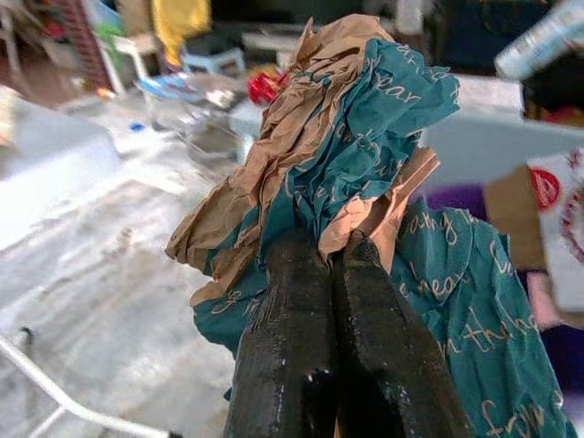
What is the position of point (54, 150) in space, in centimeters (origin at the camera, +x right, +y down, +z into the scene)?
(-22.1, -6.6, 33.9)

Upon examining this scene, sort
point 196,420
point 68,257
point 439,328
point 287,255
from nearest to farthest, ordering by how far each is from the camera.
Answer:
point 287,255 → point 439,328 → point 196,420 → point 68,257

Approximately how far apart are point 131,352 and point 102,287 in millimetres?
281

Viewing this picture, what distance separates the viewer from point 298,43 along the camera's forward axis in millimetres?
141

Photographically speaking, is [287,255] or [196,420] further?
[196,420]

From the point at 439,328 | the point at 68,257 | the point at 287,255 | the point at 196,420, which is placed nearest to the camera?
the point at 287,255

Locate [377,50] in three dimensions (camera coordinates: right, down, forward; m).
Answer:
(0.026, -0.053, 0.114)

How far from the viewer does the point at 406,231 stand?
0.384ft

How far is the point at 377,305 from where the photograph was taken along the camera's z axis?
0.211 feet

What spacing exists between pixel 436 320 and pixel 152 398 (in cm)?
95.6

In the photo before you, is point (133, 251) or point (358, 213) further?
point (133, 251)

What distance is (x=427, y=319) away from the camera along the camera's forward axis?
0.103 metres

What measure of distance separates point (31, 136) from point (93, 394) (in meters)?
0.775

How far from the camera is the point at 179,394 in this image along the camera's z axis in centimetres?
88.8

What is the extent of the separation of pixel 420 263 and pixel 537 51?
141.1 centimetres

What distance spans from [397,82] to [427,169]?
0.028 meters

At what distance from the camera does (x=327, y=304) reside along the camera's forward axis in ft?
0.217

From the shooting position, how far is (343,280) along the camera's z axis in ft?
0.235

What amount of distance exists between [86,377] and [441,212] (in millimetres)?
1074

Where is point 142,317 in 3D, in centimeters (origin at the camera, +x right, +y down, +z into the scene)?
(-43.6, 27.5, 106.1)

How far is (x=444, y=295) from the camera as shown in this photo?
0.106m

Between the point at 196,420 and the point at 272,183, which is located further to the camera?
the point at 196,420

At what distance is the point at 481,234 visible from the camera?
0.380ft
